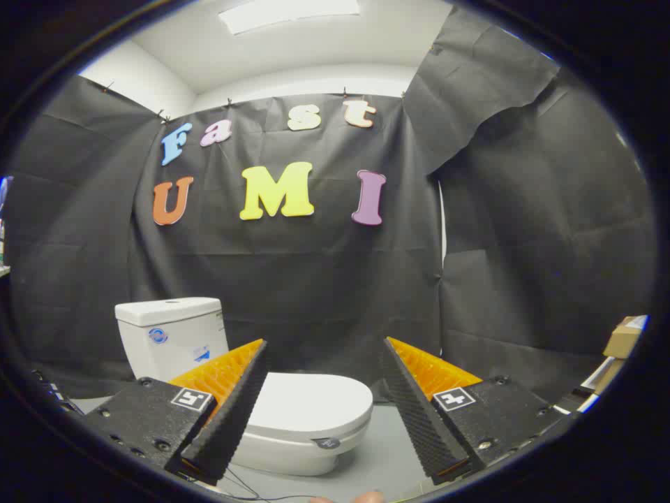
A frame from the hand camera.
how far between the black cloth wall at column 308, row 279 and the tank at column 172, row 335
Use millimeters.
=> 743 mm.
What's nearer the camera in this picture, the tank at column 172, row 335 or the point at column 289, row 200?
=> The tank at column 172, row 335.
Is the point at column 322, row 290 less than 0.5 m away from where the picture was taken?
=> No.
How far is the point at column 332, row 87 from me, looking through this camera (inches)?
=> 45.6 in.
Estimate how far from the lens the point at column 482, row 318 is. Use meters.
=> 0.651 m.
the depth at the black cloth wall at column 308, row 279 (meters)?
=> 1.089 m.
